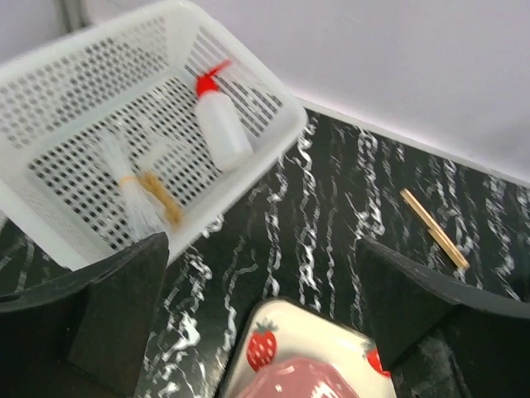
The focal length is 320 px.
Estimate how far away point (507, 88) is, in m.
0.55
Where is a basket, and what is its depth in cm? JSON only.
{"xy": [124, 74], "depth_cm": 45.6}
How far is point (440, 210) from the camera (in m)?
0.64
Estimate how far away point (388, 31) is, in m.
0.48
